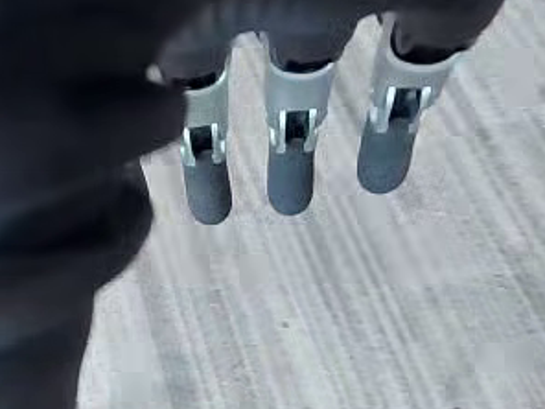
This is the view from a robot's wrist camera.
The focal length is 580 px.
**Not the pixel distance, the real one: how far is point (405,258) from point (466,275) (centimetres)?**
Roughly 6 centimetres

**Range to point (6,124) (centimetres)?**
Roughly 5 centimetres

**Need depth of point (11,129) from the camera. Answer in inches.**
Roughly 2 inches

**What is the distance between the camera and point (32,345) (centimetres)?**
Roughly 6 centimetres

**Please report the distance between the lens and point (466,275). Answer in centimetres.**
Roughly 63 centimetres

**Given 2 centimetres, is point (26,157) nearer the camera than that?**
Nope

